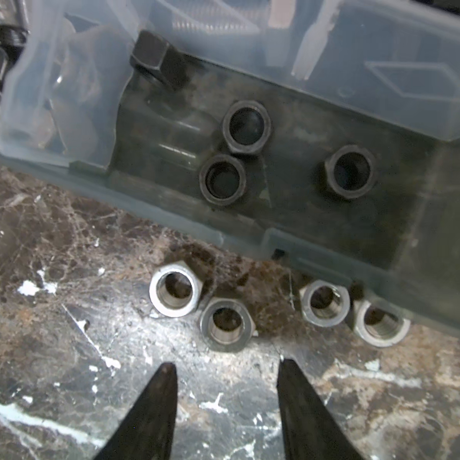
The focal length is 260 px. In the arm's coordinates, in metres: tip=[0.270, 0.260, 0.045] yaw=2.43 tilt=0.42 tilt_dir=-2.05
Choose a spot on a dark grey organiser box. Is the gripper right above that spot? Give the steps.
Dark grey organiser box: pixel (457, 255)
Where the gripper would land: (230, 344)
Error right in the picture ≈ 0.082 m
Error up in the picture ≈ 0.041 m
Picture right, in the arm's axes = (cos(yaw), sin(yaw)) = (cos(2.43), sin(2.43)) = (-0.757, 0.653)
Picture up, in the arm's axes = (-sin(yaw), cos(yaw)) = (-0.653, -0.757)
Move = error right × picture right + error up × picture up = 0.082 × (-0.757, 0.653) + 0.041 × (-0.653, -0.757) = (-0.089, 0.023) m
New position = tip + move = (0.270, 0.260) + (-0.089, 0.023) = (0.181, 0.283) m
Distance to move = √((-0.089)² + 0.023²) = 0.092 m
Lined up (within 0.02 m)? 0.092 ≥ 0.02, so no
